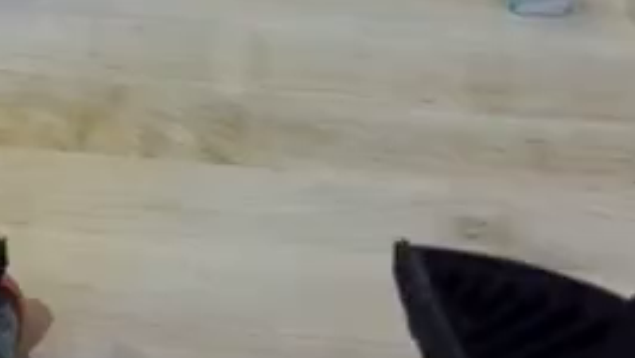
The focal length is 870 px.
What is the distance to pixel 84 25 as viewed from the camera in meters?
0.508

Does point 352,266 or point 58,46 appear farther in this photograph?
point 58,46

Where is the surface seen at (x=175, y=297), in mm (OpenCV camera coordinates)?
(-73, 61, 444)

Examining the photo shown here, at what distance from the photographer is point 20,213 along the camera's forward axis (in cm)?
45.1

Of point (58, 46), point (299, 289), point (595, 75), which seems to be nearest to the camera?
point (299, 289)

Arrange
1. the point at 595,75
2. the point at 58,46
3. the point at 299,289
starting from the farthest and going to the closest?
the point at 595,75
the point at 58,46
the point at 299,289

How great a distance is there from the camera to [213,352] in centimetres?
43.5

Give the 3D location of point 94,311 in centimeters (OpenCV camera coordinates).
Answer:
(-11.4, 6.8, 43.5)

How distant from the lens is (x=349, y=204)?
48.2 centimetres

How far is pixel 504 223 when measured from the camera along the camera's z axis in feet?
1.607

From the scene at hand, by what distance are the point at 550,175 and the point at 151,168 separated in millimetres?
220

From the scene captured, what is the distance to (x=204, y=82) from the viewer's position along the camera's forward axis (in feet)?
1.647

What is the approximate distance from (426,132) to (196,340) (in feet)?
0.580

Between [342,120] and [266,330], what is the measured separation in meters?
0.132

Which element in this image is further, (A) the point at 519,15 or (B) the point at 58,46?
(A) the point at 519,15

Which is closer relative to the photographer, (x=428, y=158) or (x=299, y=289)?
(x=299, y=289)

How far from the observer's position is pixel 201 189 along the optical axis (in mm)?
473

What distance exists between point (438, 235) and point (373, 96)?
0.295 feet

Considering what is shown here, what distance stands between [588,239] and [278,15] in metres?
0.216

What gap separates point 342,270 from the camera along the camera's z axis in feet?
1.524

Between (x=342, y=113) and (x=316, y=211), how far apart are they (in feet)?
0.210

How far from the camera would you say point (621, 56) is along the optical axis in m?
0.549

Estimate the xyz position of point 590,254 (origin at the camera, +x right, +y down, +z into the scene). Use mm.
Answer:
(143, 40, 489)
